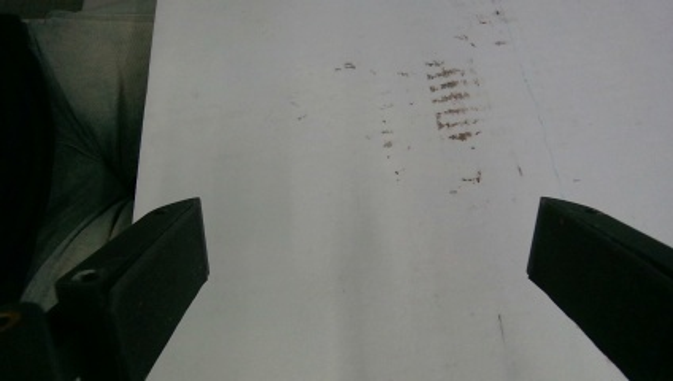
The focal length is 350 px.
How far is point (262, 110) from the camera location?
0.265 metres

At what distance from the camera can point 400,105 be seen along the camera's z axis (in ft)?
0.865

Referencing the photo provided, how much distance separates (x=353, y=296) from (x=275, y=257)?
56mm

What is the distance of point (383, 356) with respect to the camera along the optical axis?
0.681ft

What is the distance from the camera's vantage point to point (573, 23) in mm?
286

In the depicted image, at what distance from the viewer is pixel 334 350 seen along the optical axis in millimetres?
209

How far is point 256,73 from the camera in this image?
276 mm

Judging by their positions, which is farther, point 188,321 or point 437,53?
point 437,53

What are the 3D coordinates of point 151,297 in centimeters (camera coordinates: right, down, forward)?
(-3.7, 2.2, 6.9)

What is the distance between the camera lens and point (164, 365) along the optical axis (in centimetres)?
20.9

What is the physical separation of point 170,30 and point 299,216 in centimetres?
19.9

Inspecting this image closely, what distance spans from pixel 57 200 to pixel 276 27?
288 millimetres

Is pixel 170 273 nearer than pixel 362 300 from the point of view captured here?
Yes

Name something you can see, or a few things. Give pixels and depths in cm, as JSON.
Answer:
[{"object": "brown smudges", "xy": [453, 102], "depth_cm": 26.4}]

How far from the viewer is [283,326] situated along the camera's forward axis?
0.215m

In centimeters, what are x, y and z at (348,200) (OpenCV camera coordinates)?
(0.9, 0.8, 24.0)

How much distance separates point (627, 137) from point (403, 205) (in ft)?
0.574
